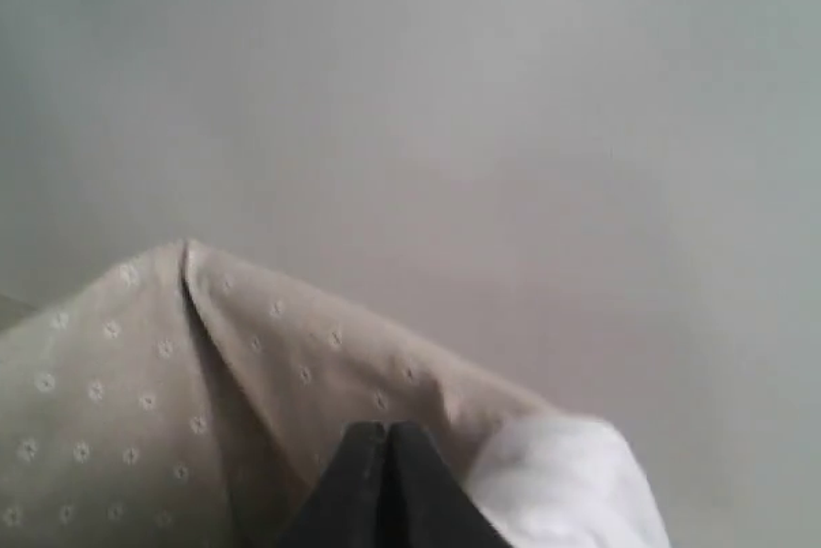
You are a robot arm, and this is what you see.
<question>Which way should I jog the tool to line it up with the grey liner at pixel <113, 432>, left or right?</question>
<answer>Left.</answer>
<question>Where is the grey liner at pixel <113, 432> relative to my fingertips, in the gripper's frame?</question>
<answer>Left by 15.4 centimetres, down by 14.3 centimetres and forward by 23.6 centimetres.</answer>
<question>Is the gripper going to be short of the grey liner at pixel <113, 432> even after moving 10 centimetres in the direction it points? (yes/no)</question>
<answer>Yes</answer>
